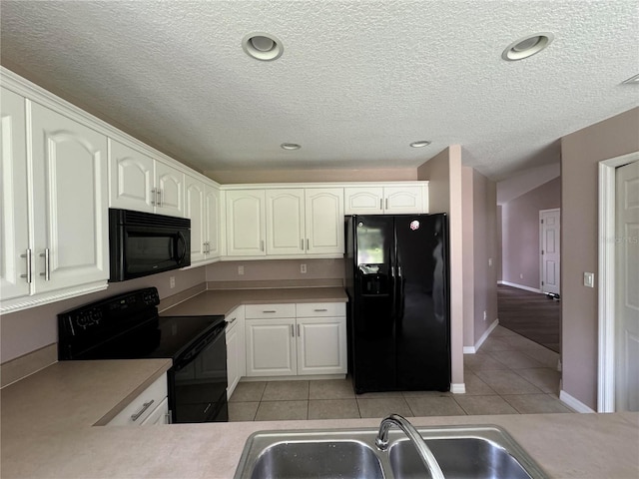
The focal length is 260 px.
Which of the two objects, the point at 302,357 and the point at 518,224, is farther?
the point at 518,224

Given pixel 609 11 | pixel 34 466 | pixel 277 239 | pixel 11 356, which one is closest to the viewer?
pixel 34 466

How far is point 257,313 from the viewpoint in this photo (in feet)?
8.95

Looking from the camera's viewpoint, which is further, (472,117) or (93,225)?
(472,117)

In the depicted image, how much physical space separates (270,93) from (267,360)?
8.09 feet

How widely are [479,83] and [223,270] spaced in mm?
3103

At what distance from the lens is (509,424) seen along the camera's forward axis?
0.90m

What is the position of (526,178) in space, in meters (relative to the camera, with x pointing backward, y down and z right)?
(-4.70, -1.11, 3.74)

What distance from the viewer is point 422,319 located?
8.13ft

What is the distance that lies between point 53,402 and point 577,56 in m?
2.79

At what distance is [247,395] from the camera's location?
255 cm

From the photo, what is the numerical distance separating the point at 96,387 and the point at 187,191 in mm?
1521

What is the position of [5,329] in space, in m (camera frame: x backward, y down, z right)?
(-1.20, 0.42, -1.44)

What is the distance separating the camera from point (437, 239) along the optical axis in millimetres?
2455

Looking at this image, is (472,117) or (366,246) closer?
(472,117)

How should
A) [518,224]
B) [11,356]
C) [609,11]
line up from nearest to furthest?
[609,11]
[11,356]
[518,224]

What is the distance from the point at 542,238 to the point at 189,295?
7.68 metres

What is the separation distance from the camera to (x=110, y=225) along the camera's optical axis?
53.8 inches

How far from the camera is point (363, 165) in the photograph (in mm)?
3154

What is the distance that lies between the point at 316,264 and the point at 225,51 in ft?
8.20

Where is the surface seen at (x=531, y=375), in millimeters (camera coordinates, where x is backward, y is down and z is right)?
(-2803, 1470, 2288)

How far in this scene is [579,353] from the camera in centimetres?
220

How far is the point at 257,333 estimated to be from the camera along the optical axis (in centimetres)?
273
